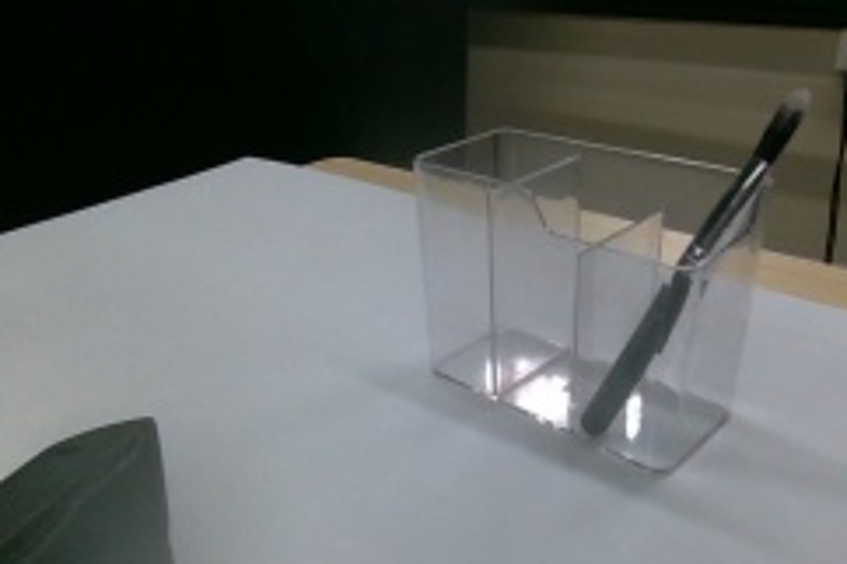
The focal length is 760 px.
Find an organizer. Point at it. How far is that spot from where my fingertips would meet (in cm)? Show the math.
Where the fingertips would meet: at (520, 438), depth ≈ 11.2 cm
Organizer: at (516, 229), depth ≈ 28.1 cm
Forward = object depth − fingertip depth = 28.1 − 11.2 = 16.9 cm
Right of the fingertips ≈ 1.2 cm
Down from the fingertips ≈ -6.7 cm
Total distance = √(forward² + right² + down²) = √(16.9² + 1.2² + (-6.7)²) = 18.2 cm
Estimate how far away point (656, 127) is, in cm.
153.6
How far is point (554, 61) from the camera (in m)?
1.603
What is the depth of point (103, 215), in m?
0.570
